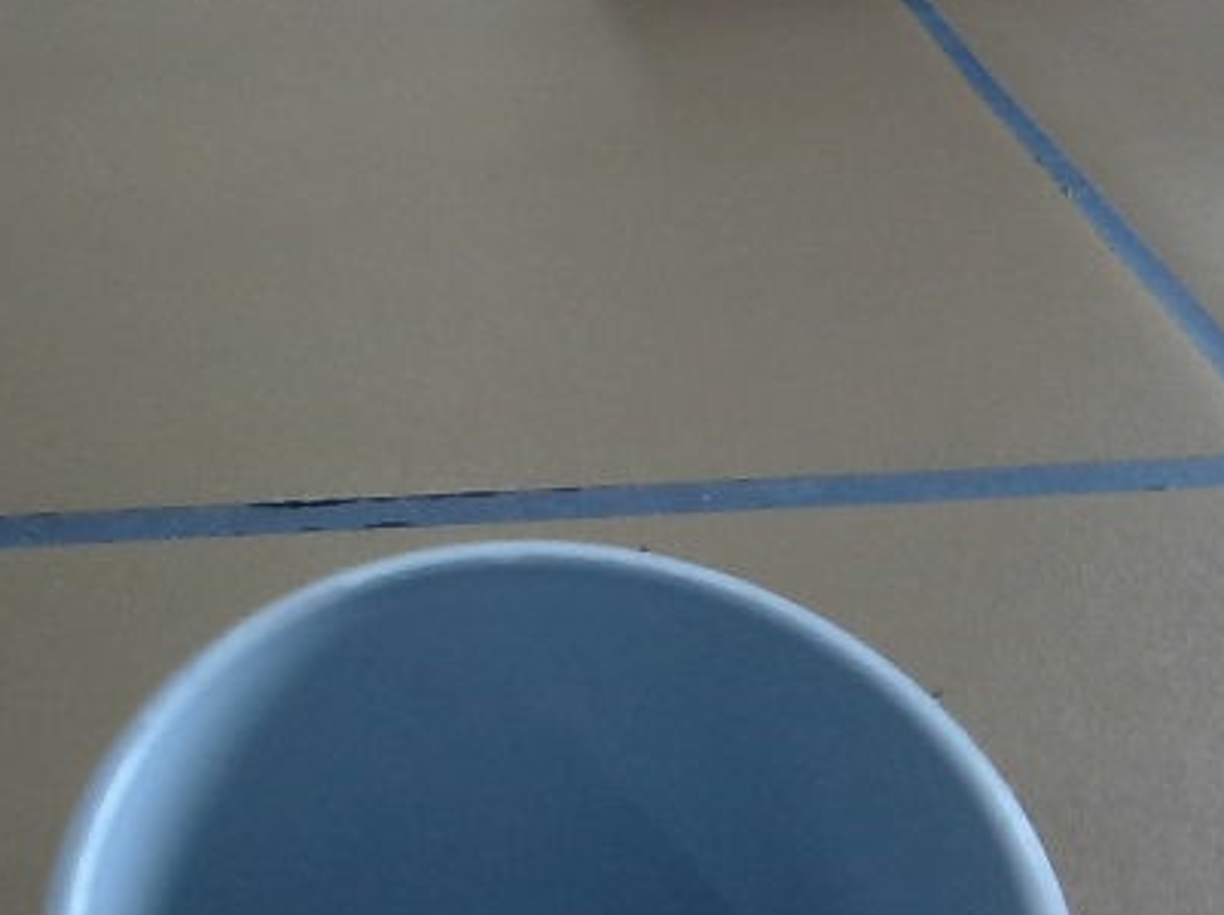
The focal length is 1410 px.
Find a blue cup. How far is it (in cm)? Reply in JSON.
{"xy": [520, 855], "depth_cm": 16.4}
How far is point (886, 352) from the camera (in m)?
0.356
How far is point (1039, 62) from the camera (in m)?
0.500
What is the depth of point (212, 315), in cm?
37.1
